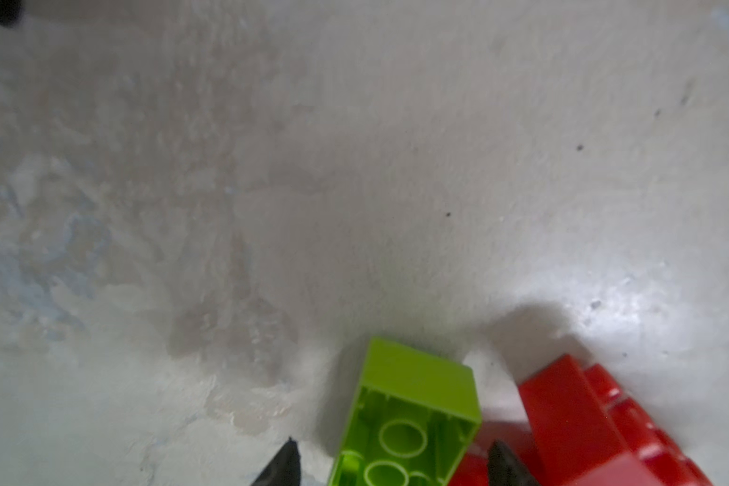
Q: Tap the red bricks at pixel <590, 441> on its left side, camera view. Does the red bricks at pixel <590, 441> end up farther or closer, relative to the green brick at pixel <413, 387>?
A: farther
Q: If a cover slid in from the right edge of the image, would the red bricks at pixel <590, 441> be hidden before or after the green brick at pixel <413, 387>?
A: before
